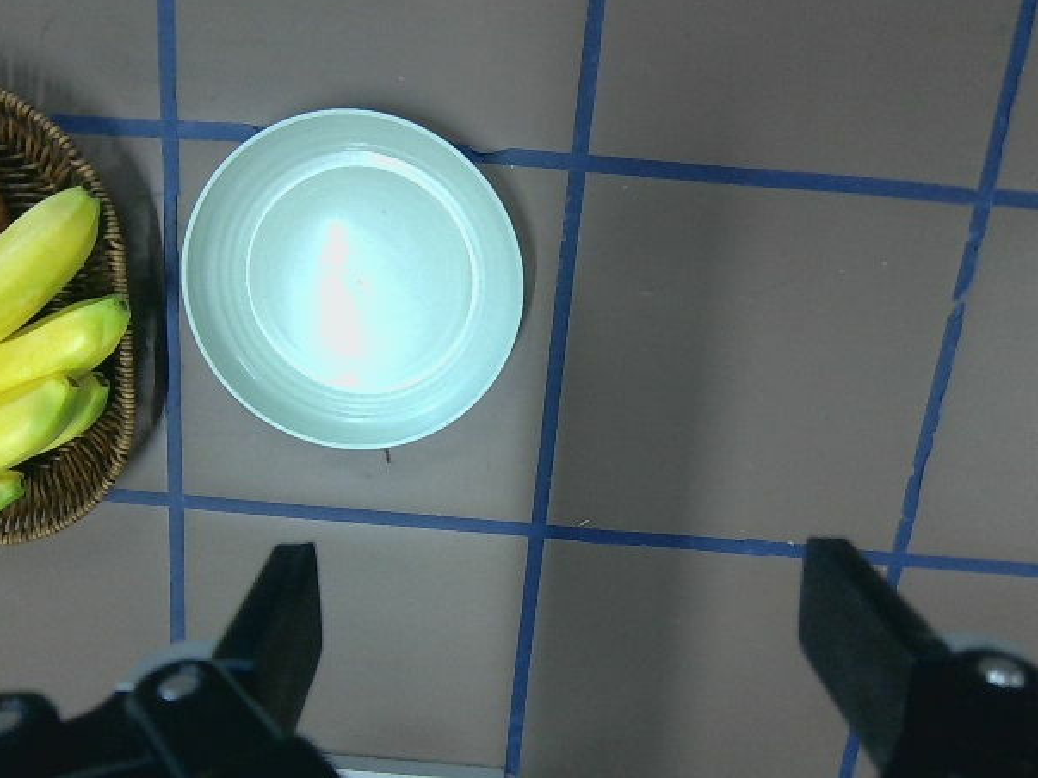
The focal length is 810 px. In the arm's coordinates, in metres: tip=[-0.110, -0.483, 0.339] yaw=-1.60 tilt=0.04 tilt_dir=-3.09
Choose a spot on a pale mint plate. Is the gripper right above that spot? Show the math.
Pale mint plate: pixel (352, 260)
Going straight down, the gripper lands at: (530, 291)
Offset right in the picture ≈ -0.106 m
Offset up in the picture ≈ 0.020 m
Picture right, in the arm's axes = (cos(yaw), sin(yaw)) = (cos(-1.60), sin(-1.60)) = (-0.029, -1.000)
Picture up, in the arm's axes = (-sin(yaw), cos(yaw)) = (1.000, -0.029)
Move = offset right · picture right + offset up · picture up = -0.106 · (-0.029, -1.000) + 0.020 · (1.000, -0.029) = (0.023, 0.105) m
Target = tip + move = (-0.110, -0.483) + (0.023, 0.105) = (-0.087, -0.378) m
Length of the move = √(0.023² + 0.105²) = 0.107 m
Lined up (within 0.02 m)? 0.107 ≥ 0.02, so no
